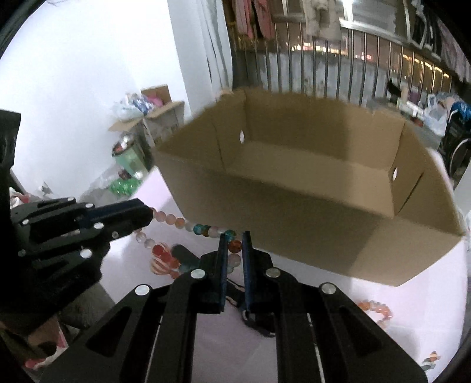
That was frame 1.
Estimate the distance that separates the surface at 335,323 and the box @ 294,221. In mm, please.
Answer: Just about 94 mm.
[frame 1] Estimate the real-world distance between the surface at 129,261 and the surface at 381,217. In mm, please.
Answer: ~288 mm
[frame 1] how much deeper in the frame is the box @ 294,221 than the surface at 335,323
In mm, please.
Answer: That's about 90 mm.
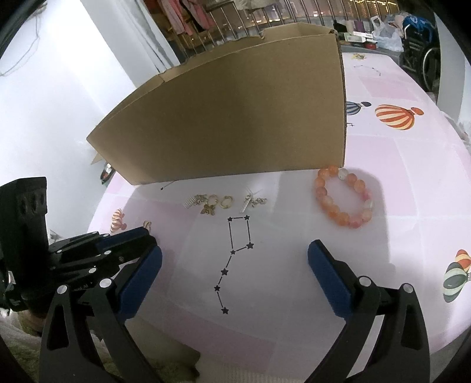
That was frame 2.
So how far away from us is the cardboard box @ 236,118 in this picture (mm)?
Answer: Maybe 125 mm.
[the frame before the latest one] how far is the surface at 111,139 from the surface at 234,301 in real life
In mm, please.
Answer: I'd say 1569 mm.
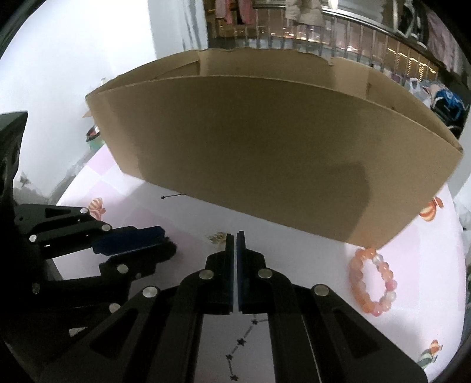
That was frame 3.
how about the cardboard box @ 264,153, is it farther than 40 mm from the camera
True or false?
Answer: true
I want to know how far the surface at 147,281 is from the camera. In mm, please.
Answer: The camera is 124 mm from the surface at 147,281.
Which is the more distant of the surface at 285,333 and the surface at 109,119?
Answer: The surface at 109,119 is further away.
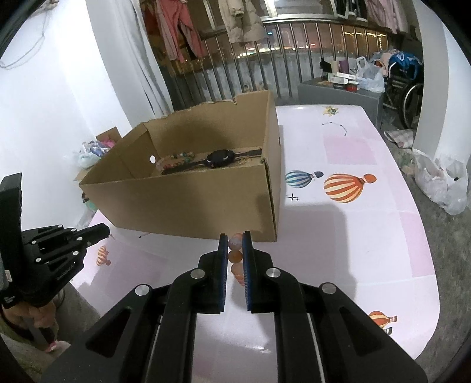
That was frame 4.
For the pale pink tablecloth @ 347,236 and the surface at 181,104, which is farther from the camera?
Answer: That would be the surface at 181,104.
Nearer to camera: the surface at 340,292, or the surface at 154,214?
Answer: The surface at 340,292, I think.
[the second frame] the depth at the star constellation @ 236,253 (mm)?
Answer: 137 mm from the camera.
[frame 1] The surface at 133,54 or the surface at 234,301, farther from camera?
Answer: Farther: the surface at 133,54
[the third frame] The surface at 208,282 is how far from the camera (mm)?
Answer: Close to 73 mm.
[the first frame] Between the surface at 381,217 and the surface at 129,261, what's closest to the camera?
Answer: The surface at 381,217 is the nearer one.
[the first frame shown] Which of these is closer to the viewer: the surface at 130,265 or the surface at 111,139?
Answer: Closer: the surface at 130,265
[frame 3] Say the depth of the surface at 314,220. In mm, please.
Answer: 127 mm or so.
